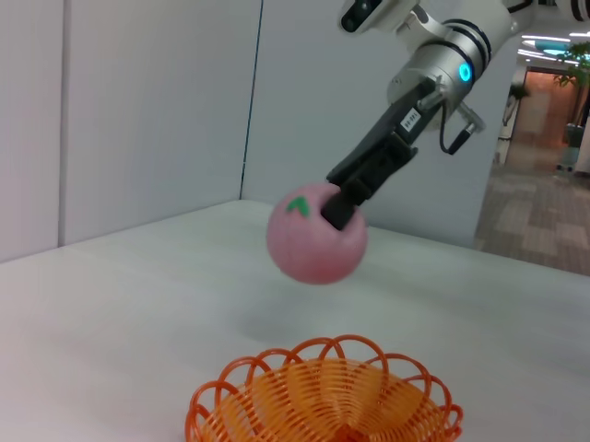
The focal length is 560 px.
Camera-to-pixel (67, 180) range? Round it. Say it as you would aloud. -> fifty-seven centimetres
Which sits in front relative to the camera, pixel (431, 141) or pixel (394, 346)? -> pixel (394, 346)
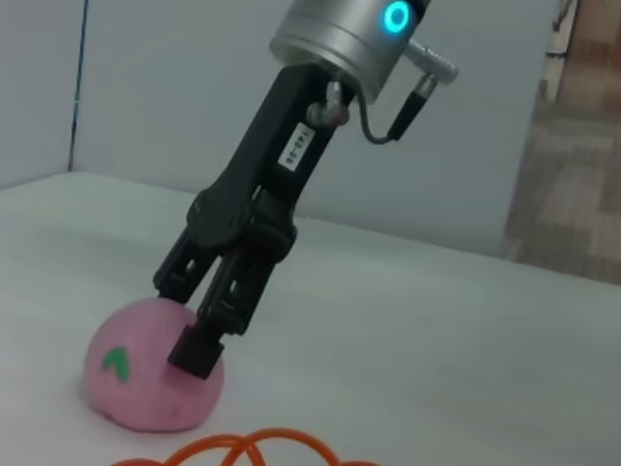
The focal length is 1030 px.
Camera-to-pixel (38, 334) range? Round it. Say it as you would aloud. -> fifty-two centimetres
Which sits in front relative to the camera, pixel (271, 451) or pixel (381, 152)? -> pixel (271, 451)
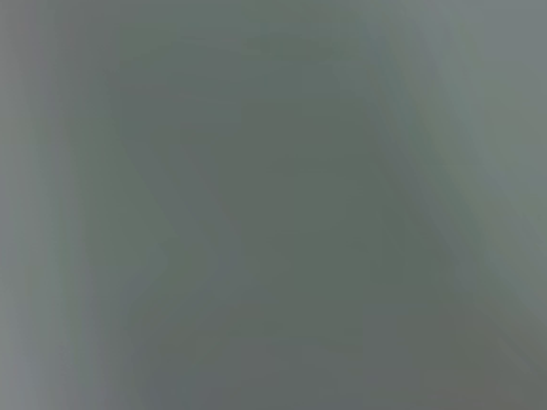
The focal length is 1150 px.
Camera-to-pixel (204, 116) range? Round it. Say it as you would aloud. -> twenty-seven centimetres
